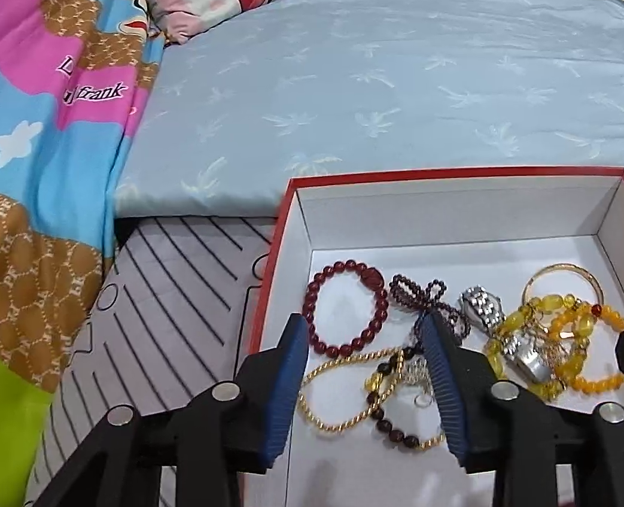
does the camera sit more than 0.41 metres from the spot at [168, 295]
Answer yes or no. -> no
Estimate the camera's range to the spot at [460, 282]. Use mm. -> About 222 millimetres from the camera.
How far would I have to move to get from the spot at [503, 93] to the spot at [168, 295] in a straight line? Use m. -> Roughly 0.354 metres.
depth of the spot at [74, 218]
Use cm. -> The spot at [74, 218] sits about 28.4 centimetres away.
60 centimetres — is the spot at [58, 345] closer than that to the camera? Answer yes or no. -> yes
